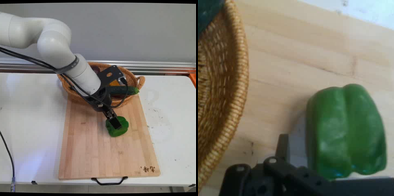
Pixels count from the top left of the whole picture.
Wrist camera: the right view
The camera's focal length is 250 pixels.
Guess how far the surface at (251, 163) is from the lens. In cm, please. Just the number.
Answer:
24.0
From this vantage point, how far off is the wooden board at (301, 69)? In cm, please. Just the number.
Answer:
26.3
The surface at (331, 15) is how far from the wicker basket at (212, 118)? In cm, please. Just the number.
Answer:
17.0
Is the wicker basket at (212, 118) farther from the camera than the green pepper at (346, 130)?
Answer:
Yes
